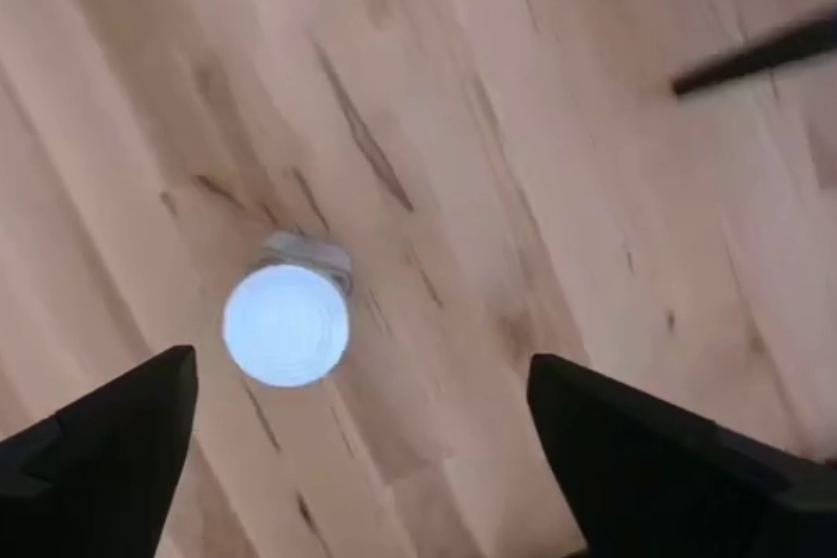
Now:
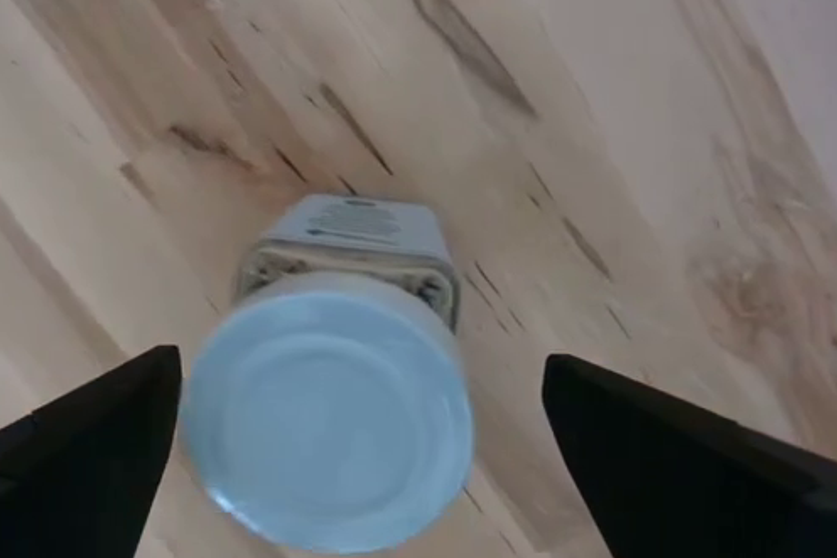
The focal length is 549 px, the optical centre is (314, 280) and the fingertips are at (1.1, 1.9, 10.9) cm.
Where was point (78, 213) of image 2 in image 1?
[124, 217]
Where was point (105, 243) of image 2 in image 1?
[138, 240]
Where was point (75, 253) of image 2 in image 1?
[115, 243]
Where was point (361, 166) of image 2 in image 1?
[310, 220]
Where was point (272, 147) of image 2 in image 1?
[258, 199]
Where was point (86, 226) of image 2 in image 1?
[127, 227]
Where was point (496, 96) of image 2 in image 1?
[392, 196]
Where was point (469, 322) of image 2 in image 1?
[360, 325]
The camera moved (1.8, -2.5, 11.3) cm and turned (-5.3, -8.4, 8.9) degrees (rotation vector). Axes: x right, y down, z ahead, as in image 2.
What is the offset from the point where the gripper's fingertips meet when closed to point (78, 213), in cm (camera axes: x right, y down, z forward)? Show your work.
In image 1: (124, 217)
Lens distortion: small
With the camera's turn undone = (124, 217) rotated by (5.3, 8.4, -8.9) degrees = (197, 192)
Parallax in x = 197 - 78 = 119 px
Pixels from centre = 197 - 314 = -117 px
Depth = (focal length * move right - pixels from centre * move ahead) / parallax = (549 * 1.8 - (-117) * 11.3) / 119 = (988.2 - (-1322.1)) / 119 = 2310.3 / 119 = 19.4 cm
Right of the camera = (x - centre x) * depth / focal length = (78 - 314) * 19.4 / 549 = -8.3 cm
Down from the camera = (y - centre y) * depth / focal length = (213 - 280) * 19.4 / 549 = -2.4 cm
From the fingertips = (right, down, depth) - fingertips = (-8.3, -2.4, 19.4) - (1.1, 1.9, 10.9) = (-9.4, -4.3, 8.5) cm
Would closing now pinch that exact spot? no
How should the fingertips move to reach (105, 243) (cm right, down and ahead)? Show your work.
In image 1: (138, 240)
Lens distortion: small
With the camera's turn undone = (138, 240) rotated by (5.3, 8.4, -8.9) degrees = (214, 212)
Parallax in x = 214 - 105 = 109 px
Pixels from centre = 214 - 314 = -100 px
Depth = (focal length * move right - pixels from centre * move ahead) / parallax = (549 * 1.8 - (-100) * 11.3) / 109 = (988.2 - (-1130)) / 109 = 2118.2 / 109 = 19.4 cm
Right of the camera = (x - centre x) * depth / focal length = (105 - 314) * 19.4 / 549 = -7.4 cm
Down from the camera = (y - centre y) * depth / focal length = (243 - 280) * 19.4 / 549 = -1.3 cm
From the fingertips = (right, down, depth) - fingertips = (-7.4, -1.3, 19.4) - (1.1, 1.9, 10.9) = (-8.5, -3.2, 8.5) cm
Would closing now pinch that exact spot? no
